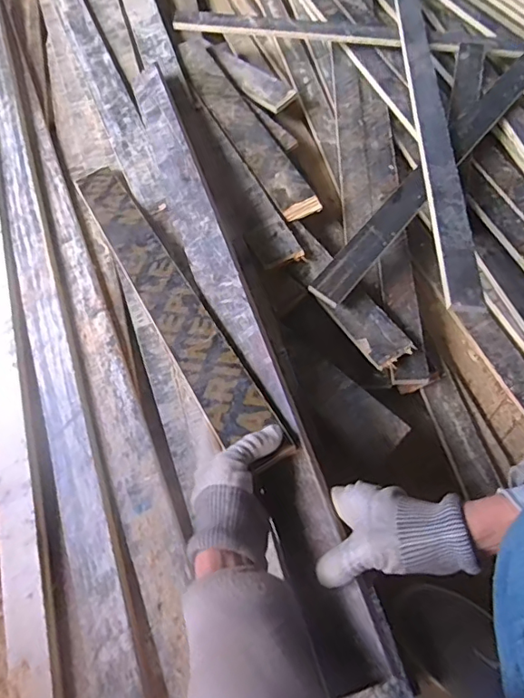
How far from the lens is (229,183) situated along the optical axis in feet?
2.755

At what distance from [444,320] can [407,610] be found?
0.445m

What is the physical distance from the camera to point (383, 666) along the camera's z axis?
1.343 ft

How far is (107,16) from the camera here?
107.9 centimetres

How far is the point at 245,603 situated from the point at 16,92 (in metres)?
0.977

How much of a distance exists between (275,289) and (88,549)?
0.426m

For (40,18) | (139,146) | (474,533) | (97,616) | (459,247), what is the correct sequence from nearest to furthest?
(474,533)
(97,616)
(459,247)
(139,146)
(40,18)

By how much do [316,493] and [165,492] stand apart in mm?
230

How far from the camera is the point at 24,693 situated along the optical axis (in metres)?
0.582

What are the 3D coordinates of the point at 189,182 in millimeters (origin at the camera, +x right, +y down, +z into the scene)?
(-108, -247, 757)

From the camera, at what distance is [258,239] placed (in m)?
0.793

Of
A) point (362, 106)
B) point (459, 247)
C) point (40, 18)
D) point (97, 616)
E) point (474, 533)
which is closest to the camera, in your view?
point (474, 533)

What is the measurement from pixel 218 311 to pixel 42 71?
2.536 feet

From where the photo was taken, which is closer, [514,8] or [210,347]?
[210,347]

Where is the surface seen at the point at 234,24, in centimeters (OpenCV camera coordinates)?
(-5.5, -64.5, 100.1)

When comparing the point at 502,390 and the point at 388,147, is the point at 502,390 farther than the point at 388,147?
No

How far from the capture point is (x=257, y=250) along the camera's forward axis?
0.785 metres

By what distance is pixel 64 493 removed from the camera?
0.660 m

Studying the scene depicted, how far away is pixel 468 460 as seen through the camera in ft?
2.306

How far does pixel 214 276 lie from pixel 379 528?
0.375m

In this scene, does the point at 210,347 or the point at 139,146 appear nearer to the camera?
the point at 210,347

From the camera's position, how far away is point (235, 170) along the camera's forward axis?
2.800 ft

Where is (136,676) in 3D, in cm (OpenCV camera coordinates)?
(-13.2, 34.6, 55.9)
